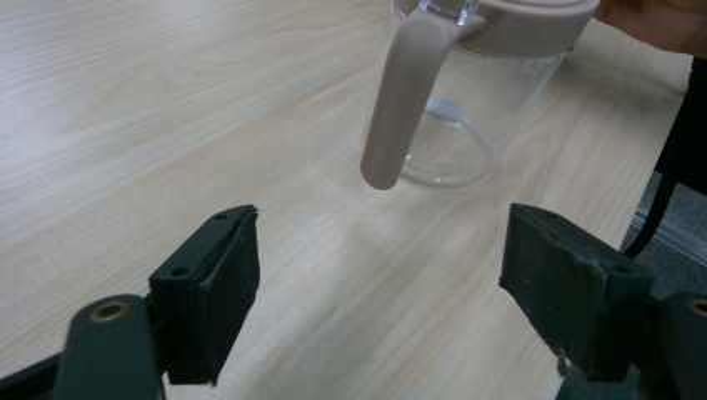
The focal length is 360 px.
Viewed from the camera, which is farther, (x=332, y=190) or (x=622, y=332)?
(x=332, y=190)

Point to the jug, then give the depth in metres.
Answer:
(466, 107), 0.152 metres

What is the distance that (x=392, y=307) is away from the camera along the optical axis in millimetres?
145

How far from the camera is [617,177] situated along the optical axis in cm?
21.7

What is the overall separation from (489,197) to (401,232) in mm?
57

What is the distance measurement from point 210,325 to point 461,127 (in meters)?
0.132

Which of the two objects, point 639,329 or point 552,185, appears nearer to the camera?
point 639,329

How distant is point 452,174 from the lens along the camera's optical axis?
18.4 centimetres

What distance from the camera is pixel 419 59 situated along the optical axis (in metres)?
0.113

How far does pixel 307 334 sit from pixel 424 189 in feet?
0.312

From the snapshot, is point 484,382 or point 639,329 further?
point 484,382

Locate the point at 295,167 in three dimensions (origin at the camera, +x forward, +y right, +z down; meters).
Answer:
(0.186, -0.029, -0.016)

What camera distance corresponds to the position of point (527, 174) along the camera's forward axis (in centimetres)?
20.7

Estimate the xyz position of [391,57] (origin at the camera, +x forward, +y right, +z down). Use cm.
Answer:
(11.8, 1.3, -4.7)

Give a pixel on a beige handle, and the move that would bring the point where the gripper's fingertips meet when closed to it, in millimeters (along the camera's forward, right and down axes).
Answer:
[401,100], offset (11, 6, -40)

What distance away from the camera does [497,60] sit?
13.3 centimetres

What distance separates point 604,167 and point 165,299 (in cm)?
25.0

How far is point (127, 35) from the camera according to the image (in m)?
0.239

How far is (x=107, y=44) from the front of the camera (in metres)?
0.230
